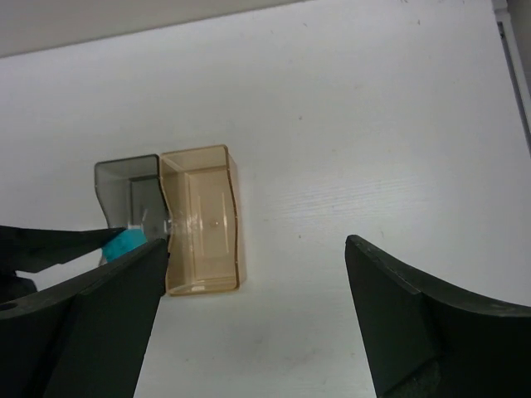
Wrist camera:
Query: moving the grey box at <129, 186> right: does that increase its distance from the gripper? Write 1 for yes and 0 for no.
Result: 0
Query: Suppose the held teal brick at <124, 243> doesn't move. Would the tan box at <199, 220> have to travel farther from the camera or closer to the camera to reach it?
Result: Closer
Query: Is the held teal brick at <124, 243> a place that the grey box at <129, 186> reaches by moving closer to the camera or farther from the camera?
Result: Closer
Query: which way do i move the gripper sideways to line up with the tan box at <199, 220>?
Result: Left
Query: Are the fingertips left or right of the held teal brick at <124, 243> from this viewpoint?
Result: Right
